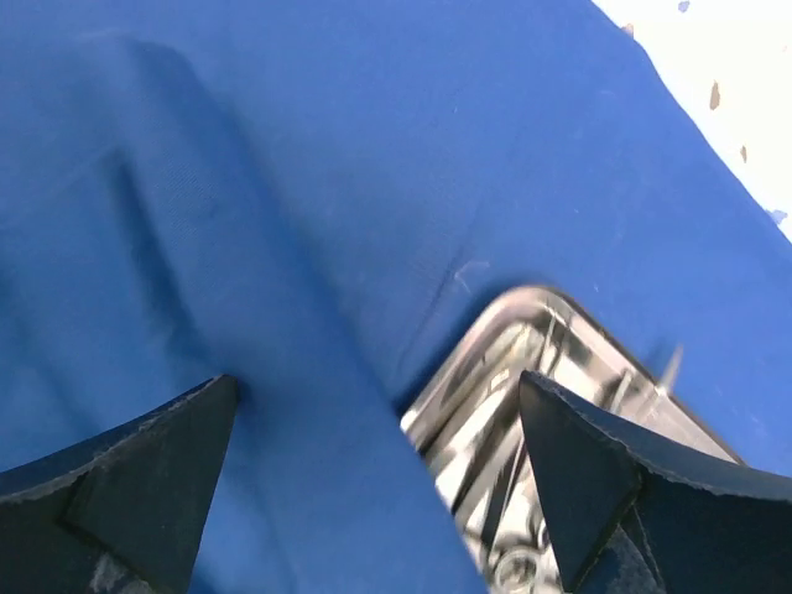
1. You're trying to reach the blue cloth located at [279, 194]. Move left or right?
It's left for the blue cloth.
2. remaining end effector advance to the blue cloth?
8.5 cm along the approach axis.
